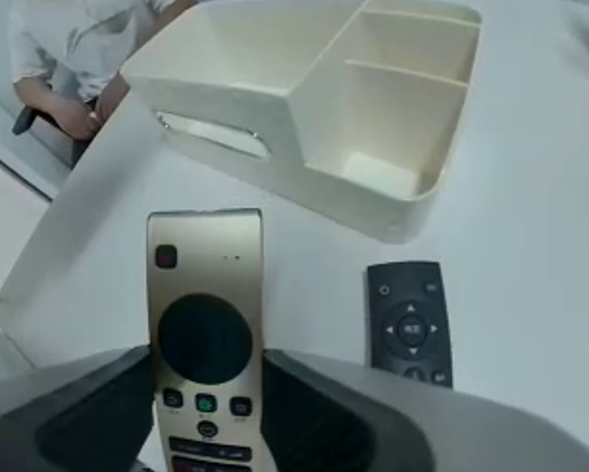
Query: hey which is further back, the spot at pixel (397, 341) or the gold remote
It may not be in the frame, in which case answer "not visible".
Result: the spot at pixel (397, 341)
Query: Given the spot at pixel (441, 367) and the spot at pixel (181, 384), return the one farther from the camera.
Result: the spot at pixel (441, 367)
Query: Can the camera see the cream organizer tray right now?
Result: yes
